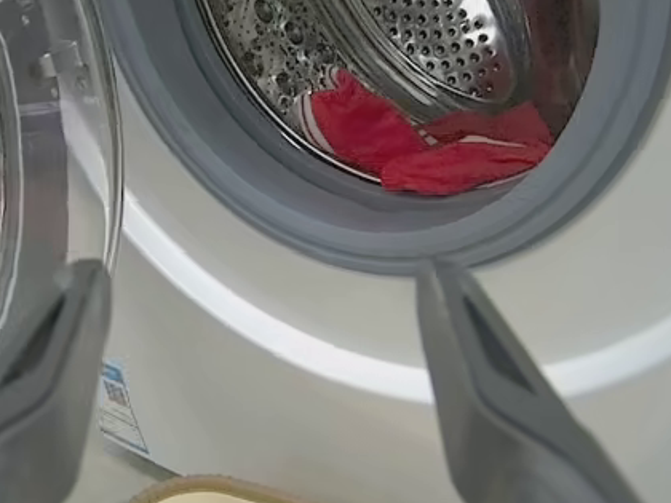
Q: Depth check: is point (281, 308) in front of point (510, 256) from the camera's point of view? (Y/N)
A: N
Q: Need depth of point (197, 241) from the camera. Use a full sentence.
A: Measured from the camera, point (197, 241) is 52.0 centimeters away.
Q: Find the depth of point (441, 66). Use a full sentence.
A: As far as I can tell, point (441, 66) is 76.5 centimeters from the camera.
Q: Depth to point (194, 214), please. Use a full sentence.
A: The camera's distance to point (194, 214) comes out to 51.0 centimeters.
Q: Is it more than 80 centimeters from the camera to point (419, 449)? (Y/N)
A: N
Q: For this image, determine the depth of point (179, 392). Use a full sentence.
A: The estimated depth of point (179, 392) from the camera is 59.8 centimeters.
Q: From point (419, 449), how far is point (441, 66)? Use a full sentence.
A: Measured in 3D, the distance from point (419, 449) to point (441, 66) is 40.7 centimeters.
